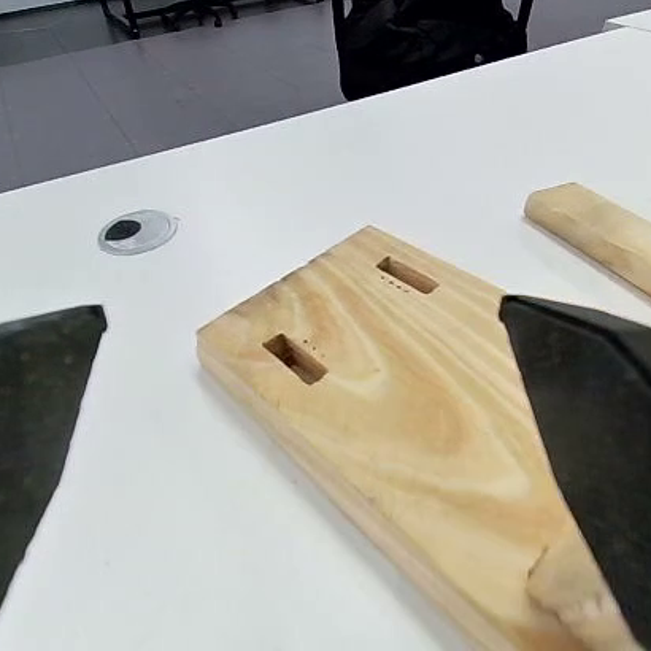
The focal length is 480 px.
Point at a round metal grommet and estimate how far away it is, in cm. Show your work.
Pixel: (145, 231)
Edge pixels: (98, 242), (177, 223)
Span in the image = √((177 − 98)² + (242 − 223)²) = 81 px
Actual span ≈ 6.1 cm
Depth = focal length × actual span / span in the image = 480 × 6.1 / 81 = 36.1 cm
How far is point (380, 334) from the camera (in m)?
0.238
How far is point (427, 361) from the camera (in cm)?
22.3
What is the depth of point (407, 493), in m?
0.180
